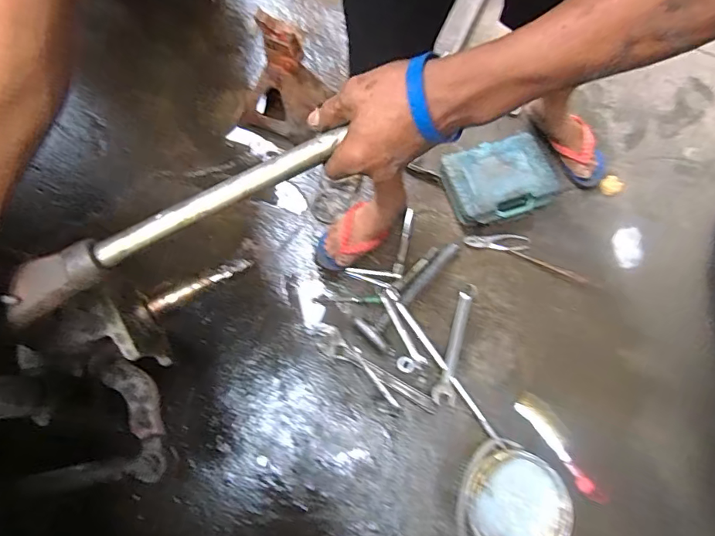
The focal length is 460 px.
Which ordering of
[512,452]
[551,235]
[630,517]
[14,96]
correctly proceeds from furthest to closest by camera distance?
[551,235], [630,517], [512,452], [14,96]

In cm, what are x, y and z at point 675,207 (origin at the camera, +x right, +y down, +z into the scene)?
(73.0, -13.9, 108.2)

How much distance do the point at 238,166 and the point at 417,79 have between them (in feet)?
2.917

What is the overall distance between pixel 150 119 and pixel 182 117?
7.5 centimetres

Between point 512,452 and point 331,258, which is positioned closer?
point 512,452

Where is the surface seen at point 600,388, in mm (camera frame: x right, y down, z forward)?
(501, 249, 969)

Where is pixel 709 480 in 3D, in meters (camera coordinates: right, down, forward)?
(0.691, 0.417, 0.924)

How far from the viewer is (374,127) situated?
0.339 m

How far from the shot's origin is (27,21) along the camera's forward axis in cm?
26.0

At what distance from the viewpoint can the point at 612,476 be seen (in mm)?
914

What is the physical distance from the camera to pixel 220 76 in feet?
3.899

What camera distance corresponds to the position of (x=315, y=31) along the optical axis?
48.80 inches

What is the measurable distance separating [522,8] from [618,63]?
38.0 cm

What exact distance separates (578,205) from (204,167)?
0.908m

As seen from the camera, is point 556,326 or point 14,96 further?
point 556,326

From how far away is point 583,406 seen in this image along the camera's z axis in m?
0.954

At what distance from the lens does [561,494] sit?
2.464ft

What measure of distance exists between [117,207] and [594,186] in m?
1.114

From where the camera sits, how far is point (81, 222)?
3.467 feet

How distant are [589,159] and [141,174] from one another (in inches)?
41.59

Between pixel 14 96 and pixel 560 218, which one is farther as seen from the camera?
pixel 560 218

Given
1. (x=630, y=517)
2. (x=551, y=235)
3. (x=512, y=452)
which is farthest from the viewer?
(x=551, y=235)

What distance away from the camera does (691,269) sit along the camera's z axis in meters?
1.013
